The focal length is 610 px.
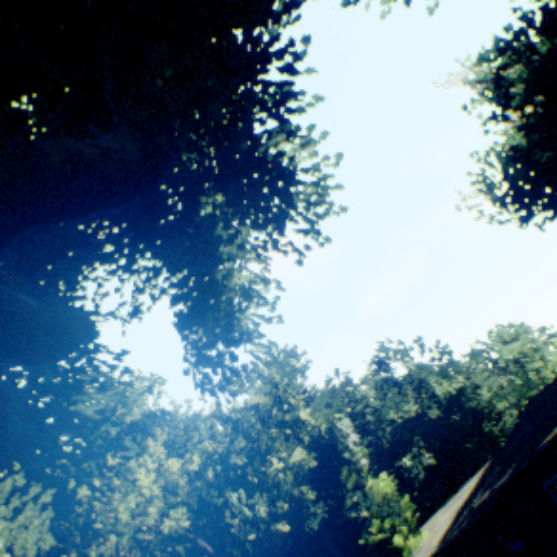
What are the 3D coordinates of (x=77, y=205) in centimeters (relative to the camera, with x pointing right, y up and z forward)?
(-454, 156, 1376)

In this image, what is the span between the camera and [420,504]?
50937 mm

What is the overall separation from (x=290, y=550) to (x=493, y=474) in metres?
17.9

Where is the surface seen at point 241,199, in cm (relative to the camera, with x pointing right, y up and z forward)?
(-140, 268, 2229)

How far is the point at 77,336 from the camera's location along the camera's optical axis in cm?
1596

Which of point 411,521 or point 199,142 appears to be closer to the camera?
point 199,142

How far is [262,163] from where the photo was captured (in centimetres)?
2168

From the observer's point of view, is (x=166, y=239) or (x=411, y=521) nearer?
(x=166, y=239)

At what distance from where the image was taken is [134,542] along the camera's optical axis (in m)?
32.4

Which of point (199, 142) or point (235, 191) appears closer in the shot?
point (235, 191)

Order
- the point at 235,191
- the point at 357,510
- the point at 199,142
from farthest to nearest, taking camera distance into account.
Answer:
the point at 357,510
the point at 199,142
the point at 235,191

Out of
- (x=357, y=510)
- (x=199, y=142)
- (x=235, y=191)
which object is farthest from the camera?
(x=357, y=510)

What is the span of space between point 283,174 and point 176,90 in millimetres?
7305

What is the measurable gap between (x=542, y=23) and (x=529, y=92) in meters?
8.69

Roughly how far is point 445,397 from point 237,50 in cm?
4215

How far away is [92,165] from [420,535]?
3574cm

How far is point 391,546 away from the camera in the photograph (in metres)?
38.1

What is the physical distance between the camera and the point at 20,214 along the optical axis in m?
12.8

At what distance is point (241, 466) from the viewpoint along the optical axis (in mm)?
37951

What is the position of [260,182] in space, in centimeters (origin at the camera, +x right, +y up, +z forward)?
(-69, 313, 2136)

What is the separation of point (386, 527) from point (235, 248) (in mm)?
24687

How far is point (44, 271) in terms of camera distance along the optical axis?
67.1ft

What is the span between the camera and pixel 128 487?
3480 cm
